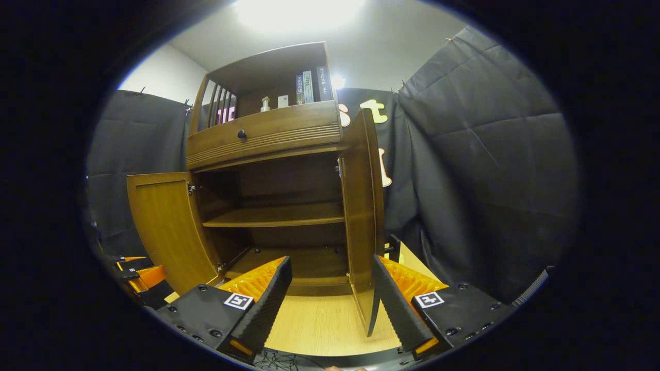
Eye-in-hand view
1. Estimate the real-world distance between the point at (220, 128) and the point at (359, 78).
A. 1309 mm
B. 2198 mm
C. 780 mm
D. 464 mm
A
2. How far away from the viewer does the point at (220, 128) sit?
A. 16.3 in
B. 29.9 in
A
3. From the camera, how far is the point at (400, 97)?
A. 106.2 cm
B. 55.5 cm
A
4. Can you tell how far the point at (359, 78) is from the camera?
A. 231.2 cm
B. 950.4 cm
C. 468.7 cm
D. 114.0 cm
D
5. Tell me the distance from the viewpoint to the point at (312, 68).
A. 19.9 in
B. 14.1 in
A
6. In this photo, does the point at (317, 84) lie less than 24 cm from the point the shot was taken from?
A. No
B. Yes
A
